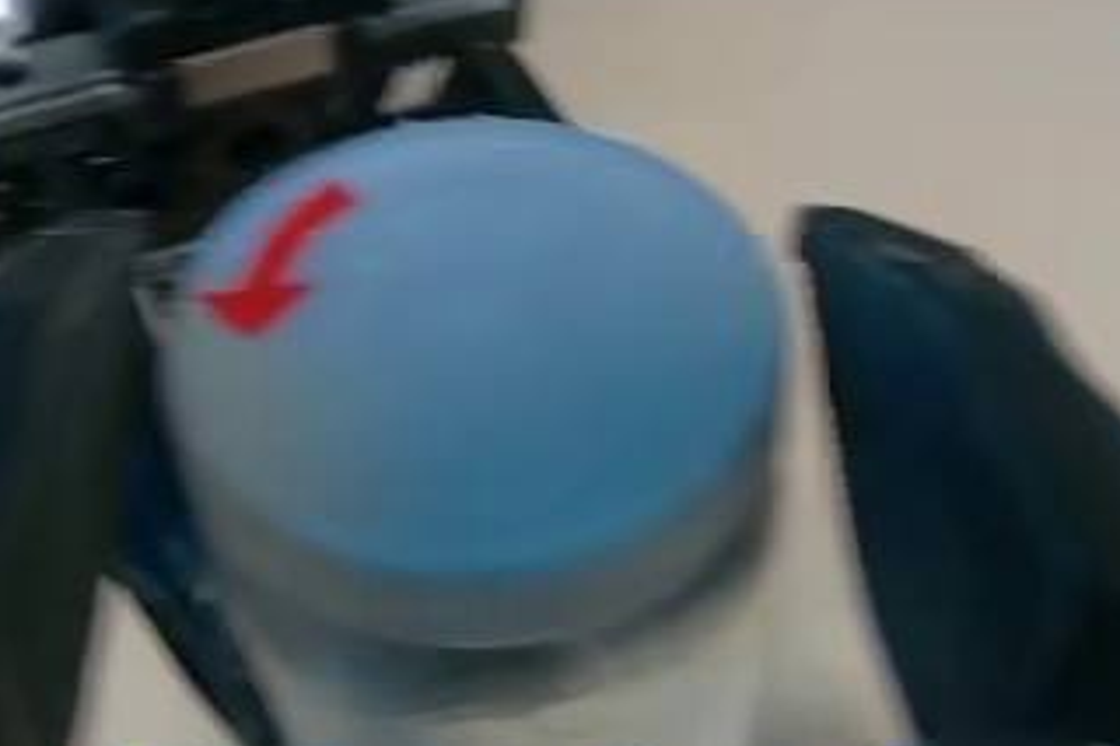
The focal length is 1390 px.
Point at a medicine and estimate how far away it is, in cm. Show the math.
Pixel: (470, 351)
Opposite edges: (187, 472), (771, 472)
Apparent size = 771 - 187 = 584 px
True size ≈ 4.7 cm
Distance from the camera = focal length × true size / apparent size = 1390 × 4.7 / 584 = 11.2 cm
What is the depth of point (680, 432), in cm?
11.0
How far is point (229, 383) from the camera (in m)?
0.11
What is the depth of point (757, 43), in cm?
44.6
